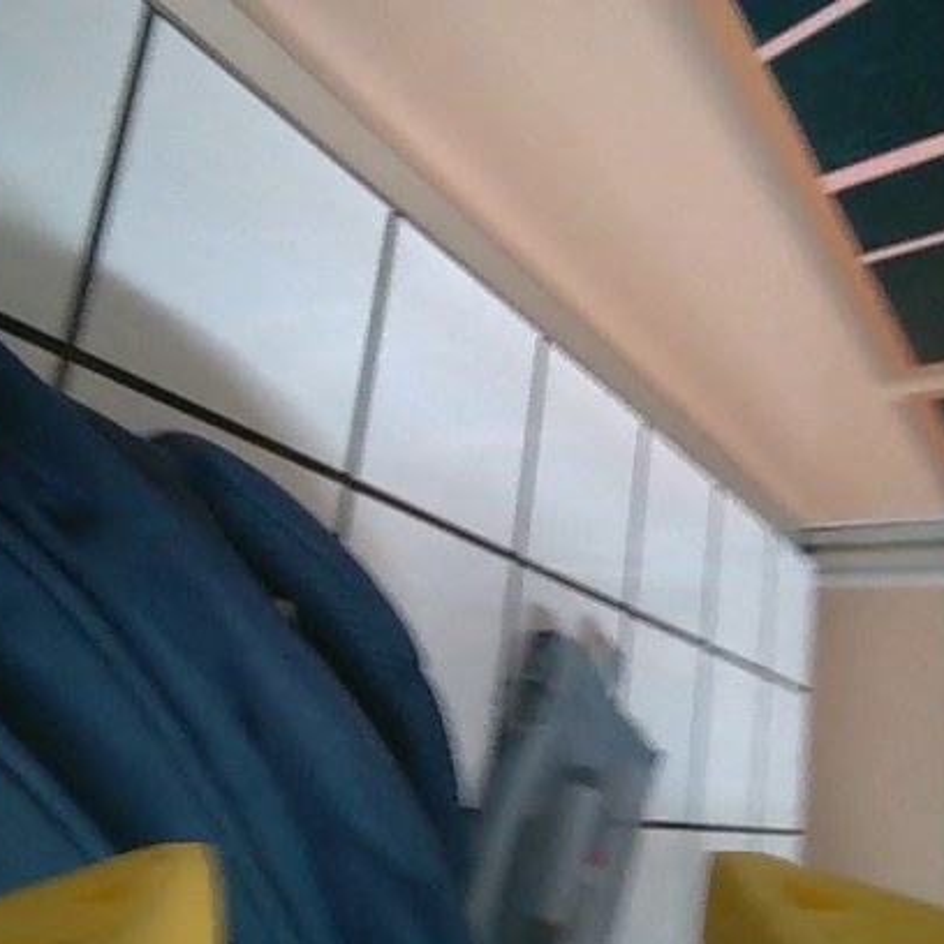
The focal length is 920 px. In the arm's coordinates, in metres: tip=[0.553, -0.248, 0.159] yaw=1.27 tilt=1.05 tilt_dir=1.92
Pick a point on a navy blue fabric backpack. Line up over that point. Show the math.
Navy blue fabric backpack: pixel (8, 660)
Spot straight below the gripper: (20, 807)
Gap right in the image: about -0.003 m
Gap up in the image: about 0.023 m
Image right, in the arm's axes = (cos(yaw), sin(yaw)) = (cos(1.27), sin(1.27)) = (0.296, 0.955)
Image up, in the arm's axes = (-sin(yaw), cos(yaw)) = (-0.955, 0.296)
Move = gap right * image right + gap up * image up = -0.003 * (0.296, 0.955) + 0.023 * (-0.955, 0.296) = (-0.023, 0.004) m
Target = tip + move = (0.553, -0.248) + (-0.023, 0.004) = (0.530, -0.244) m
Distance to move = sqrt((-0.023)^2 + 0.004^2) = 0.023 m
Lined up already (within 0.02 m)? 0.023 >= 0.02, so no
